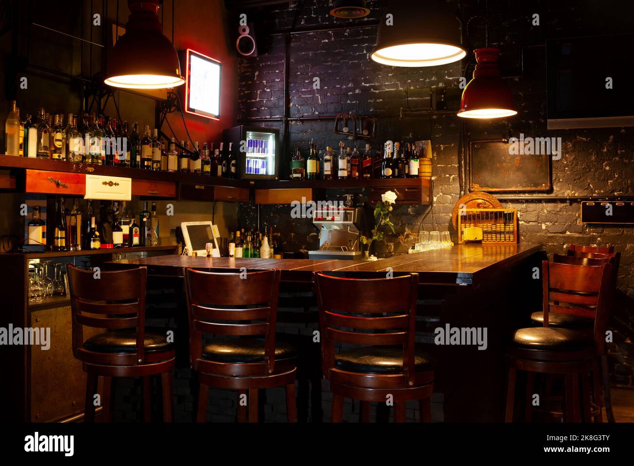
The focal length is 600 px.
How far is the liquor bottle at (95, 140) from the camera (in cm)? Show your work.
Endpoints: (95, 115), (93, 164)
Real size ≈ 36.5 cm
Size in pixels = √((95 − 93)² + (164 − 115)²) = 49 px
Depth = focal length × real size ÷ size in pixels = 600 × 36.5 ÷ 49 = 446.9 cm
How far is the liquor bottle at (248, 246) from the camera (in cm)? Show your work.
Endpoints: (249, 232), (247, 257)
Real size ≈ 28.5 cm
Size in pixels = √((249 − 247)² + (257 − 232)²) = 25 px
Depth = focal length × real size ÷ size in pixels = 600 × 28.5 ÷ 25 = 684.0 cm
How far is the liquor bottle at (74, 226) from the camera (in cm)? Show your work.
Endpoints: (75, 202), (75, 250)
Real size ≈ 35.0 cm
Size in pixels = 250 − 202 = 48 px
Depth = focal length × real size ÷ size in pixels = 600 × 35.0 ÷ 48 = 437.5 cm
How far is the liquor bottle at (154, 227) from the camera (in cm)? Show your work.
Endpoints: (154, 202), (155, 245)
Real size ≈ 38.1 cm
Size in pixels = √((155 − 154)² + (245 − 202)²) = 43 px
Depth = focal length × real size ÷ size in pixels = 600 × 38.1 ÷ 43 = 531.6 cm
